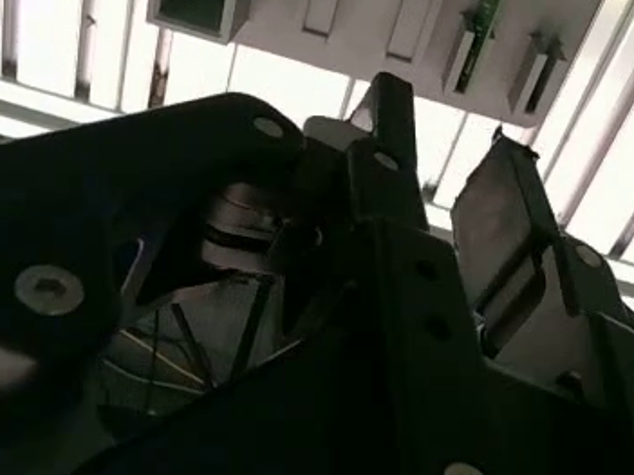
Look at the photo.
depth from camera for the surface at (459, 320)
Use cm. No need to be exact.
about 9 centimeters
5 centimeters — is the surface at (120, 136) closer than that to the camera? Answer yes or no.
no
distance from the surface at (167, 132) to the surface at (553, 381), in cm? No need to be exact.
about 7 centimeters
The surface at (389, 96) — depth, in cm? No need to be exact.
about 14 centimeters
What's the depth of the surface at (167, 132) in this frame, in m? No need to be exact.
about 0.10 meters
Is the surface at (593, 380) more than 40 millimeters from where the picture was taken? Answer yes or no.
yes
